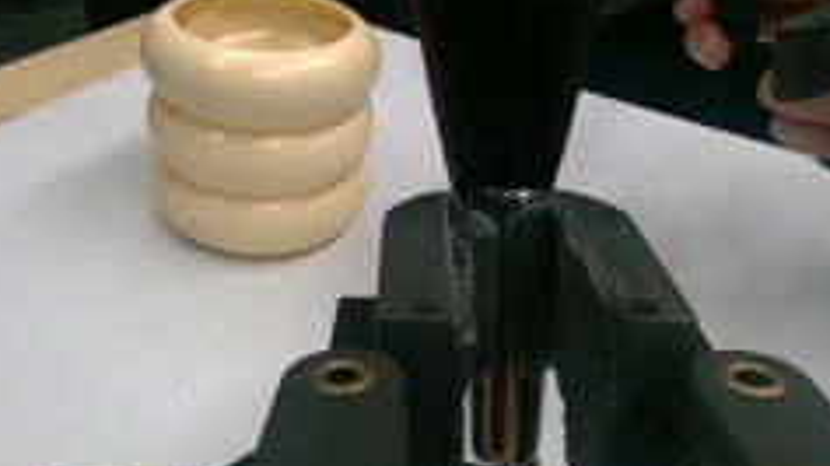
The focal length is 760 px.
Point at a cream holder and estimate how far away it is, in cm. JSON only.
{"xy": [260, 61], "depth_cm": 29.5}
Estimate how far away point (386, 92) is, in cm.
50.6
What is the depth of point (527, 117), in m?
0.088
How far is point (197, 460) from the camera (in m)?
0.254
